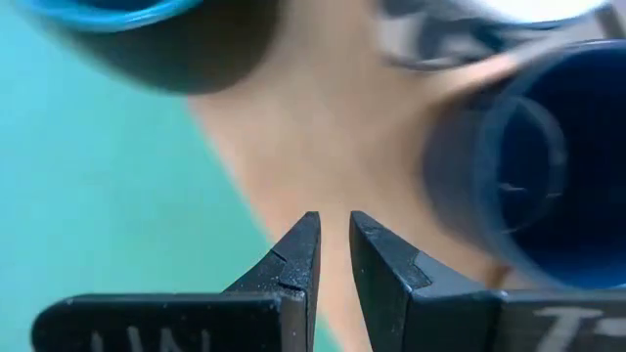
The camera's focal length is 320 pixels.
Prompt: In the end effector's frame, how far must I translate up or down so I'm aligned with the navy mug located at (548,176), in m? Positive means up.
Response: -0.020

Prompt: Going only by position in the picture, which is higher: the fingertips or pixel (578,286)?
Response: the fingertips

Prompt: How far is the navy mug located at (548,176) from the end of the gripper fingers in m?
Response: 0.188

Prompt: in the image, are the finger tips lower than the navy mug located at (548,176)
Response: yes

